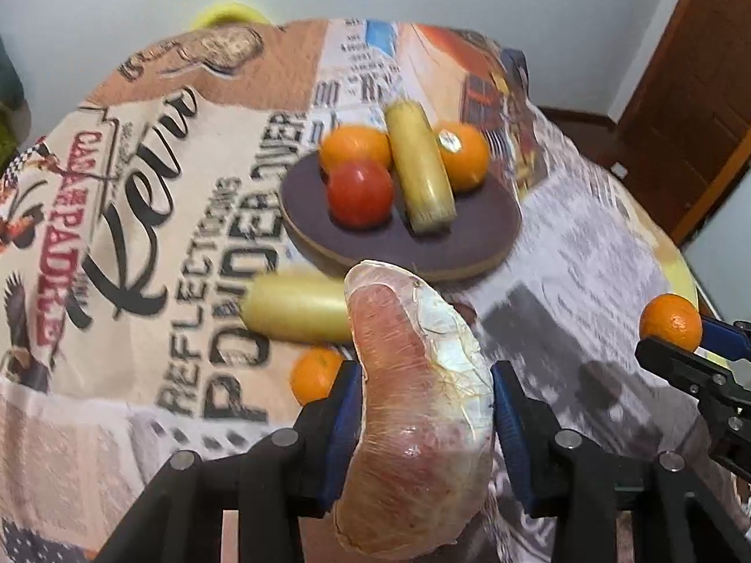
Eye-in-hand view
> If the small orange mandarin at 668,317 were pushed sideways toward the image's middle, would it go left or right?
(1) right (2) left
(2) left
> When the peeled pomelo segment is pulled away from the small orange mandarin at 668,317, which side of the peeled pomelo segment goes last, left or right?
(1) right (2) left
(1) right
